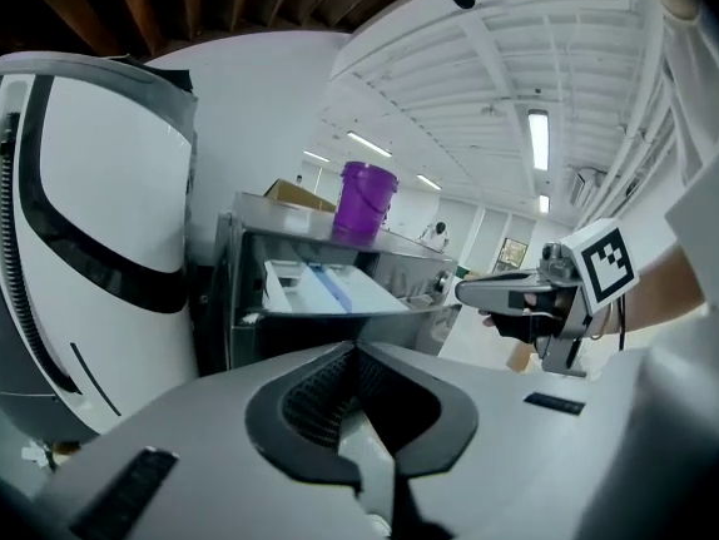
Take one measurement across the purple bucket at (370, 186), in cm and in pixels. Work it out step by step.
True size ≈ 13.1 cm
Edge pixels: (343, 192), (388, 206)
Apparent size = √((388 - 343)² + (206 - 192)²) = 47 px
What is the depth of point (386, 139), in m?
3.809
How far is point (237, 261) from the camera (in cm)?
20.4
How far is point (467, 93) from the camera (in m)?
1.646
